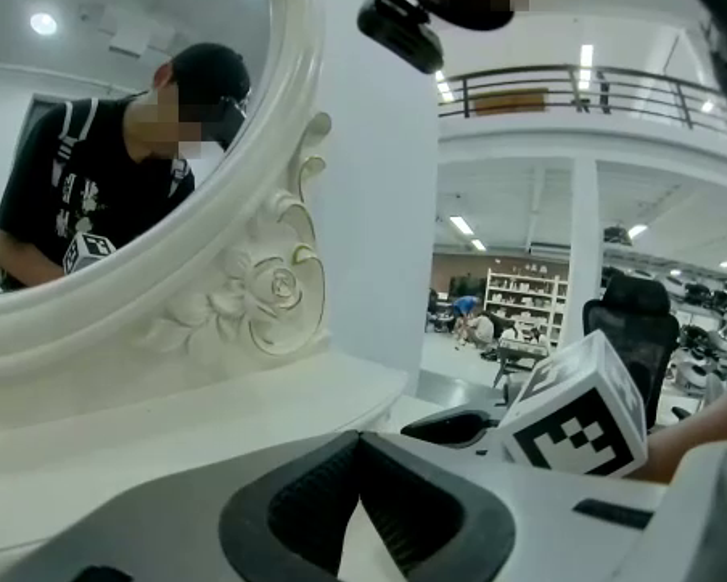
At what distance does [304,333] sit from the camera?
29.0cm

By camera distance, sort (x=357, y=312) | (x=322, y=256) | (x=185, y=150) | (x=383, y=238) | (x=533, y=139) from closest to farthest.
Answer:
(x=185, y=150), (x=322, y=256), (x=357, y=312), (x=383, y=238), (x=533, y=139)

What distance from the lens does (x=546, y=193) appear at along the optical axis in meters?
2.789

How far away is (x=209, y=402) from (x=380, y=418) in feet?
0.506

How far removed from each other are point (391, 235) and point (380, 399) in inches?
14.66

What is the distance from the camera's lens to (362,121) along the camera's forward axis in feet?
1.225

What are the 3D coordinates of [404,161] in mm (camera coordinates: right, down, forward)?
(97, -304, 540)

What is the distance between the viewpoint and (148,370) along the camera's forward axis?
0.494 feet

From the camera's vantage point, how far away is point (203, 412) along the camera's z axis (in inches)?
6.19

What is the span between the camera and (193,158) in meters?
0.183

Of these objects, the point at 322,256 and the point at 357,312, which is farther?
the point at 357,312

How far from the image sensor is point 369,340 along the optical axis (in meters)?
0.475

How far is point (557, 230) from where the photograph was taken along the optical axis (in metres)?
3.397

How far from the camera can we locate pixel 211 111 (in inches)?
7.35

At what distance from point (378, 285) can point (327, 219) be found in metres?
0.198

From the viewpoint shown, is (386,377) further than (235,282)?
Yes

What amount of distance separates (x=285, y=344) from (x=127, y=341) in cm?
16.2

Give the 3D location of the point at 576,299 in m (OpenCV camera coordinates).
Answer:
(1.864, 0.029, 1.758)

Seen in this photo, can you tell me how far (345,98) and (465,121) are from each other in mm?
2710

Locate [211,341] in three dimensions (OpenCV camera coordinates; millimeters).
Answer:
(-141, 45, 197)

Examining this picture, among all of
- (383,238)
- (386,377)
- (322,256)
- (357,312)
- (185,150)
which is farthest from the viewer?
(383,238)

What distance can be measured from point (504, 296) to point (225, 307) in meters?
4.662

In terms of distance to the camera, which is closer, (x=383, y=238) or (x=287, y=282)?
(x=287, y=282)
